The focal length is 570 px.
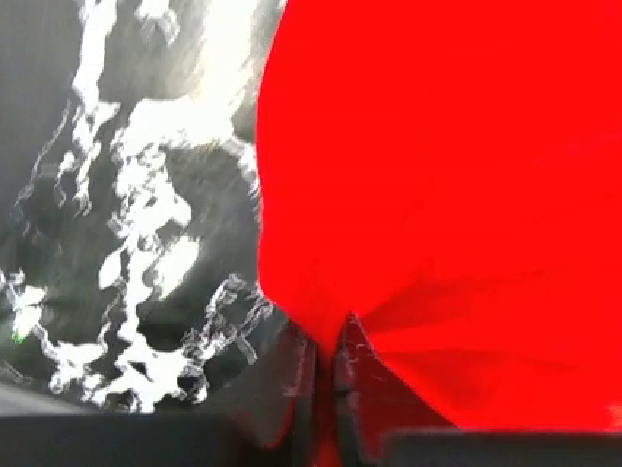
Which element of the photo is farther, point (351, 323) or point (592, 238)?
point (592, 238)

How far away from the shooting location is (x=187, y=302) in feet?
0.717

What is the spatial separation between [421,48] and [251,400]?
0.094 meters

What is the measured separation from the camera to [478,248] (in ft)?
0.504

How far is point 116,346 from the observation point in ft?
0.783

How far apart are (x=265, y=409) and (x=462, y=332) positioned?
9.3 cm

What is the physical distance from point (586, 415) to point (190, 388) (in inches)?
6.24

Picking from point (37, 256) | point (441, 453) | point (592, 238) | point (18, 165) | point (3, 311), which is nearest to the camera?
point (441, 453)

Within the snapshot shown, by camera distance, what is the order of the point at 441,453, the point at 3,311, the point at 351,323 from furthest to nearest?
the point at 3,311 > the point at 351,323 > the point at 441,453

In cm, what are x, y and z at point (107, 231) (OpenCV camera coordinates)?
(-7.2, -0.1, 20.4)

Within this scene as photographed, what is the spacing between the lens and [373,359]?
10.7 cm

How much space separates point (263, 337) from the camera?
22.3 cm

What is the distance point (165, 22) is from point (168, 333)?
12.2 centimetres

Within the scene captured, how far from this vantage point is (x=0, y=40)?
6.66 inches

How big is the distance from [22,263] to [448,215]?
0.529 ft

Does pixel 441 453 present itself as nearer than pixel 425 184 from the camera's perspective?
Yes

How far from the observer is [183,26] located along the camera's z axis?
15.9 centimetres

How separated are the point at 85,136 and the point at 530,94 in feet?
0.437

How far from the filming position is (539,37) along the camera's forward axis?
135 mm

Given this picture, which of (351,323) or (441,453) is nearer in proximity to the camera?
(441,453)

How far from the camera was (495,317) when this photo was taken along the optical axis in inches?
6.28

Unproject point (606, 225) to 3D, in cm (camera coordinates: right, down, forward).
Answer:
(8.1, -0.2, 15.2)

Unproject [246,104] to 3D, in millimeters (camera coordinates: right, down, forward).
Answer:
(-19, -38, 169)
